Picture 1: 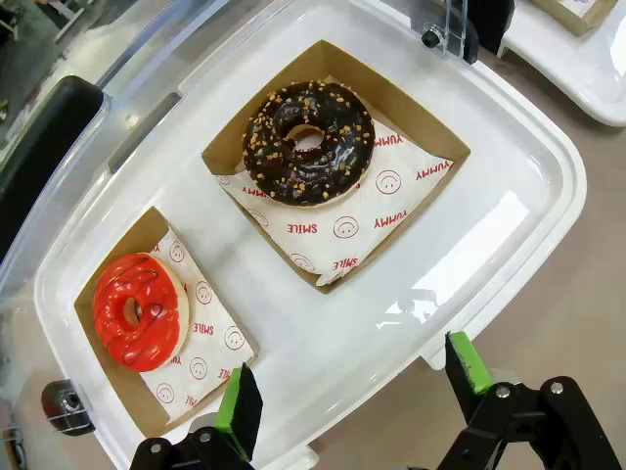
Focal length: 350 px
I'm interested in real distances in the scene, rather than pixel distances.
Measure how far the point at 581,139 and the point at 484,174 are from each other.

12.2cm

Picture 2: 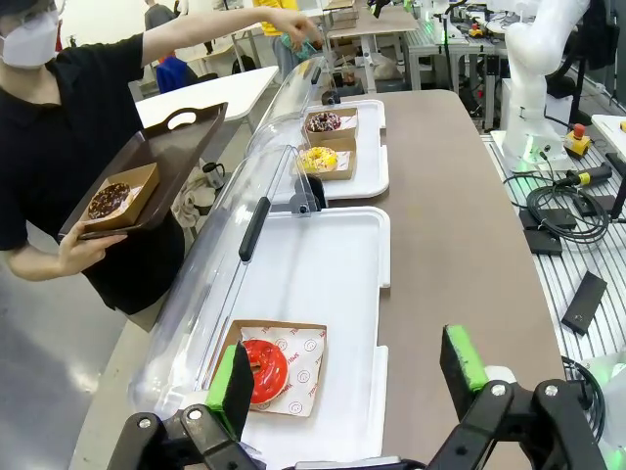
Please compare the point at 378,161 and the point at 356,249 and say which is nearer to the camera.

The point at 356,249

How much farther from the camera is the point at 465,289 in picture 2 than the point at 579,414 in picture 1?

44.4cm

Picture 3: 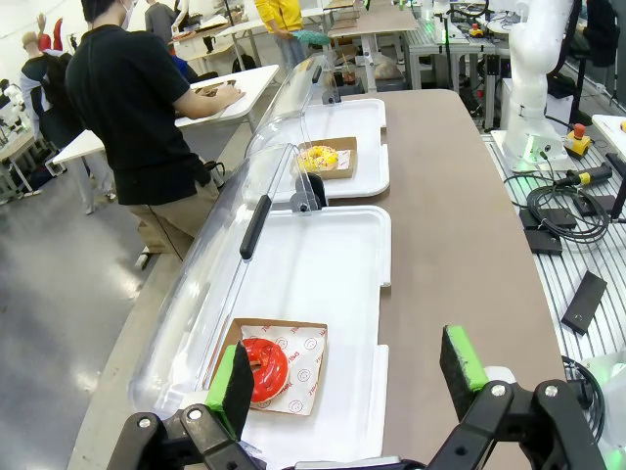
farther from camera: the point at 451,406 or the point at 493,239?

The point at 493,239

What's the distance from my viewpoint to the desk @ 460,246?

57.0cm

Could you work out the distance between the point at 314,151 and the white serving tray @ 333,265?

34.7cm

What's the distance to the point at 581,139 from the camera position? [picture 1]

23.6cm

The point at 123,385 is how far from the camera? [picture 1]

22.5cm

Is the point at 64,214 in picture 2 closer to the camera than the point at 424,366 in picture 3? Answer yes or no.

No

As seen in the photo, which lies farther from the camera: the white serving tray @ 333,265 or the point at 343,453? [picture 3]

The white serving tray @ 333,265

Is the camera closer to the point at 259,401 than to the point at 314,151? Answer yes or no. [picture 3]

Yes

